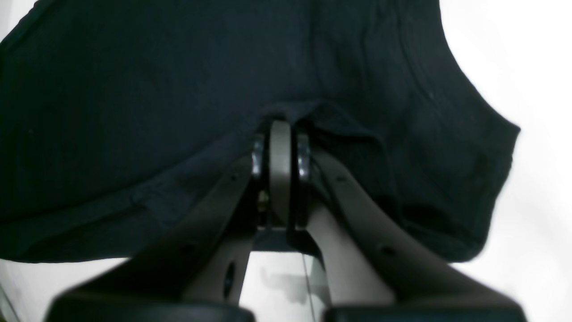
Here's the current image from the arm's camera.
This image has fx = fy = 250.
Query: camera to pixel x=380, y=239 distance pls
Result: approx. 6.0 cm
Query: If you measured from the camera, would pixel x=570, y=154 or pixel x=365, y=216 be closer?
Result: pixel x=365, y=216
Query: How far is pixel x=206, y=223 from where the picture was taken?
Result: approx. 6.6 cm
